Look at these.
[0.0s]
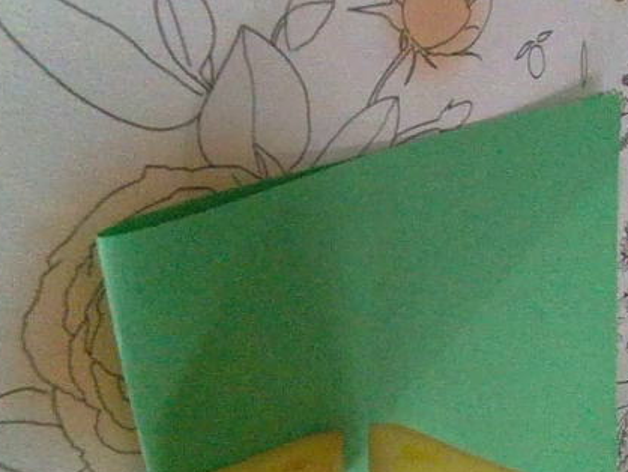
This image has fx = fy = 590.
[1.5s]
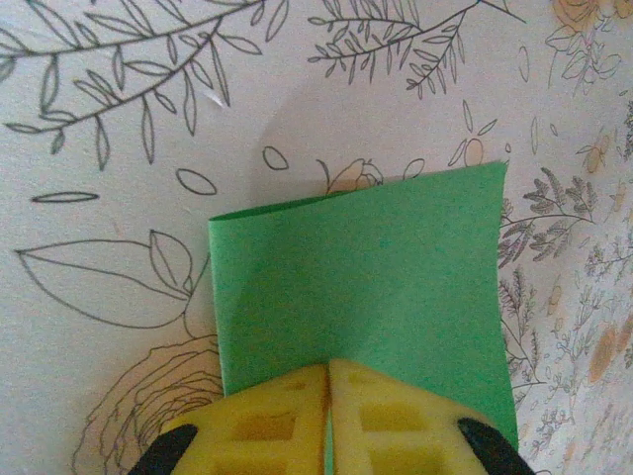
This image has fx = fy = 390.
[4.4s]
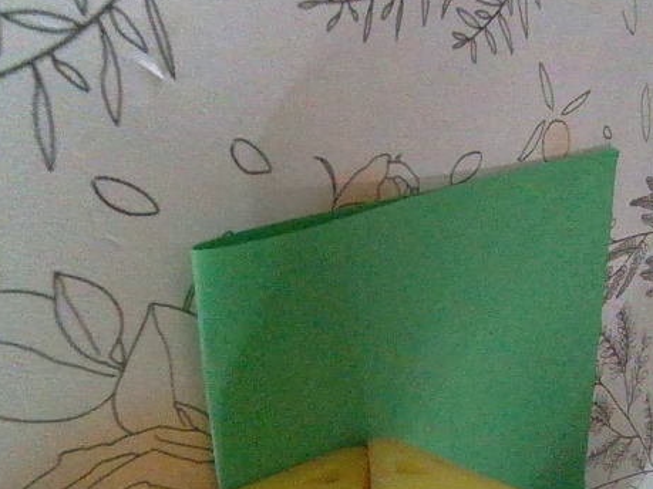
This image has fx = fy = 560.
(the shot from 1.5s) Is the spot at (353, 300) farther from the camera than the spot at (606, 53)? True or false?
False.

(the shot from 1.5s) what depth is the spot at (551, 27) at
12.0 centimeters.

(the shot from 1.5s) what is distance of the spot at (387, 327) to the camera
10.2 centimeters.

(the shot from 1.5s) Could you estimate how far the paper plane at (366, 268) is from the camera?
9.2 centimeters.

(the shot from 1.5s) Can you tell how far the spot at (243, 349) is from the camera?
7.7 centimeters.

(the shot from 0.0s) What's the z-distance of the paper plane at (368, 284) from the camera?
8.6 centimeters.

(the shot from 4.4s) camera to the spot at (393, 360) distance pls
8.9 centimeters.

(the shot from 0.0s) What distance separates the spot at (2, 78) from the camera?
5.6 centimeters.

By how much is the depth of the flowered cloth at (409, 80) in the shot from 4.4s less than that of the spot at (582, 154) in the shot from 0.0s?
2.8 centimeters.

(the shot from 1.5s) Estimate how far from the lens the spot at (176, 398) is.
7.2 centimeters.

